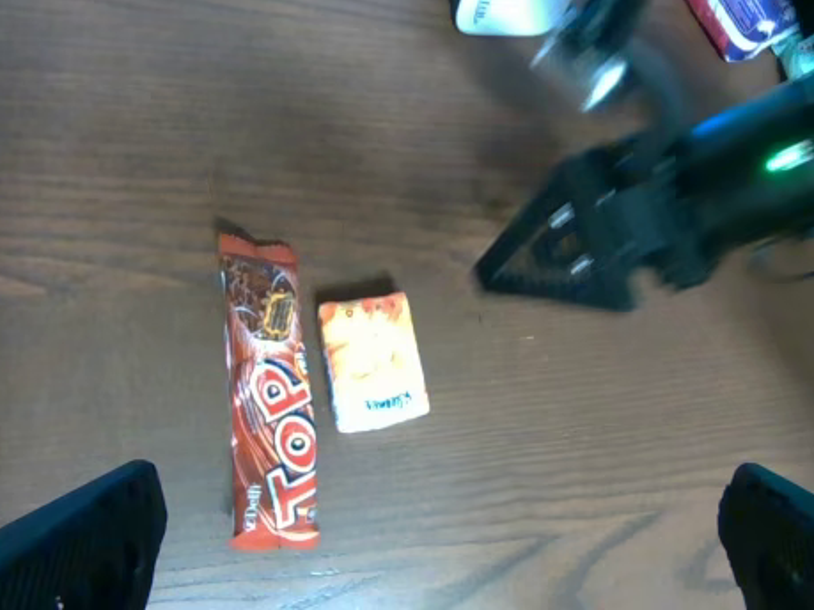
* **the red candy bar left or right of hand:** left
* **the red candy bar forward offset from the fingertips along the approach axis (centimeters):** 19.2
